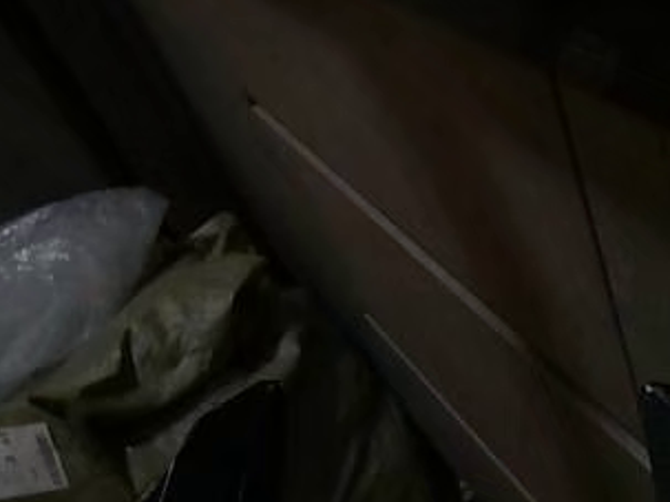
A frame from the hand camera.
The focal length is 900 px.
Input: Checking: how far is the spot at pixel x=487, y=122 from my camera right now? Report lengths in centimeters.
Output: 28.5 centimeters
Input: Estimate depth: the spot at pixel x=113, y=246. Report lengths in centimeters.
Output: 97.3 centimeters
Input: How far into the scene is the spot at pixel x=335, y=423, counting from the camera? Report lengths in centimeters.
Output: 90.3 centimeters
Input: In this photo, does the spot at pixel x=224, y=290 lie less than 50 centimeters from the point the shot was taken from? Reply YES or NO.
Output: NO
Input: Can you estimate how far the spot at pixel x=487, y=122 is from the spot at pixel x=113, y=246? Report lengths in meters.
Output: 0.744 meters
